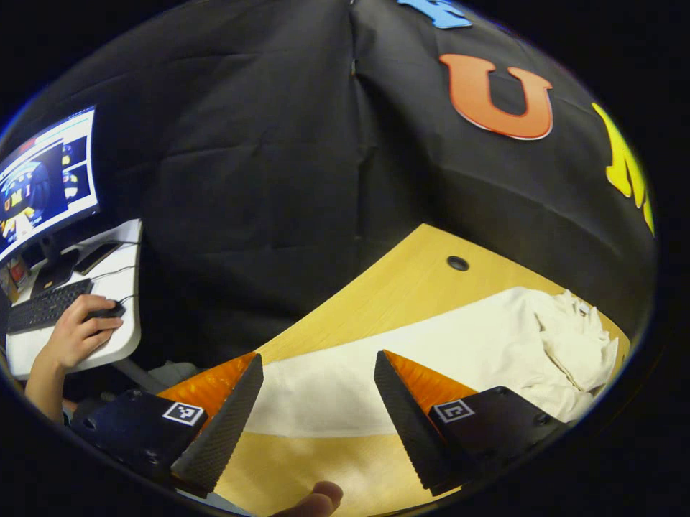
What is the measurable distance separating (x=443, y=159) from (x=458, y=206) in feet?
0.469

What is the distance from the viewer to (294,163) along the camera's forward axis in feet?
1.850

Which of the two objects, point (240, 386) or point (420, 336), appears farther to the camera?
point (420, 336)

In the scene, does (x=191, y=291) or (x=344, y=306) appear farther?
(x=191, y=291)

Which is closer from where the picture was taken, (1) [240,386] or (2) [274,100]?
(1) [240,386]

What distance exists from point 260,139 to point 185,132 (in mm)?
226

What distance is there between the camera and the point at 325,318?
1.013 ft

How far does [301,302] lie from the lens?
0.845 metres

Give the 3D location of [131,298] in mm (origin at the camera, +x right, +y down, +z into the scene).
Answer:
(-377, 79, 272)

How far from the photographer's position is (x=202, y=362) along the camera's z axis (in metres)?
0.816

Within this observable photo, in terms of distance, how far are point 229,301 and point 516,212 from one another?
94.9 centimetres

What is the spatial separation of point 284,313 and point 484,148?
903 mm

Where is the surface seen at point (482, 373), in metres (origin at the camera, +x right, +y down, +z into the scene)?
(0.175, 0.157, 0.214)

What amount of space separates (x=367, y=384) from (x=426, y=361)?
0.258 ft

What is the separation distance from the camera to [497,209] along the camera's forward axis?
0.469 meters

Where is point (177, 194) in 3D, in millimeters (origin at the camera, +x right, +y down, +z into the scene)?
(-475, -214, 508)

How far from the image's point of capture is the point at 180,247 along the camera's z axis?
58.9 cm

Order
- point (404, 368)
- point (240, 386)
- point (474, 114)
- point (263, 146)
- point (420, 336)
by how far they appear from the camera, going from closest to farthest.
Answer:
point (240, 386), point (404, 368), point (420, 336), point (474, 114), point (263, 146)

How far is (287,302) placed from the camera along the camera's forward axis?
32.54 inches

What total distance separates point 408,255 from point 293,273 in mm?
429

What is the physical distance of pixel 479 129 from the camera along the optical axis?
0.402 meters

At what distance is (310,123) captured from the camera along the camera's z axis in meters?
0.508

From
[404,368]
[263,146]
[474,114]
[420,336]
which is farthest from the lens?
[263,146]
